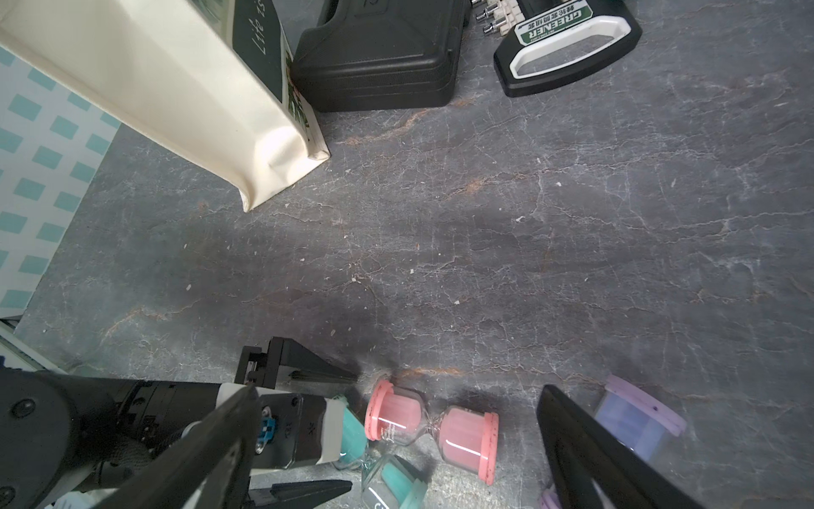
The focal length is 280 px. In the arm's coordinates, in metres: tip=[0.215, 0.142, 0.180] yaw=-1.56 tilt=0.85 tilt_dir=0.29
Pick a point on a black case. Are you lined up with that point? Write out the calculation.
Black case: pixel (377, 59)
Going straight down, the gripper lands at: (459, 378)
Offset right in the image ≈ -0.059 m
Offset up in the image ≈ 0.287 m
Image right, in the arm's axes = (cos(yaw), sin(yaw)) = (cos(-1.56), sin(-1.56)) = (0.011, -1.000)
Image up, in the arm's axes = (-sin(yaw), cos(yaw)) = (1.000, 0.011)
Move = offset right · image right + offset up · image up = -0.059 · (0.011, -1.000) + 0.287 · (1.000, 0.011) = (0.286, 0.062) m
Goal = tip + move = (0.215, 0.142) + (0.286, 0.062) = (0.501, 0.204) m
Length of the move = √(0.286² + 0.062²) = 0.293 m
Lined up (within 0.02 m)? 0.293 ≥ 0.02, so no
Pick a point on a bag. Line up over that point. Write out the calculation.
Bag: pixel (182, 66)
Going straight down, the gripper lands at: (459, 378)
Offset right in the image ≈ -0.203 m
Offset up in the image ≈ 0.231 m
Image right, in the arm's axes = (cos(yaw), sin(yaw)) = (cos(-1.56), sin(-1.56)) = (0.011, -1.000)
Image up, in the arm's axes = (-sin(yaw), cos(yaw)) = (1.000, 0.011)
Move = offset right · image right + offset up · image up = -0.203 · (0.011, -1.000) + 0.231 · (1.000, 0.011) = (0.229, 0.206) m
Goal = tip + move = (0.215, 0.142) + (0.229, 0.206) = (0.444, 0.348) m
Length of the move = √(0.229² + 0.206²) = 0.308 m
Lined up before moving (within 0.02 m)? 0.308 ≥ 0.02, so no
